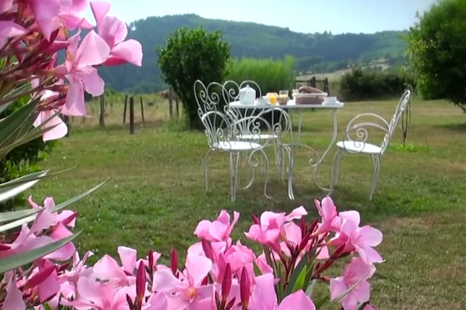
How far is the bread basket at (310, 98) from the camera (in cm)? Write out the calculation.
Endpoints: (294, 96), (326, 95)
True span ~ 22.2 cm
Span in pixels = sqrt((326 - 294)**2 + (96 - 95)**2) = 32 px
Focal length ~ 680 px
Depth = focal length * true span / span in pixels = 680 * 22.2 / 32 = 471.8 cm
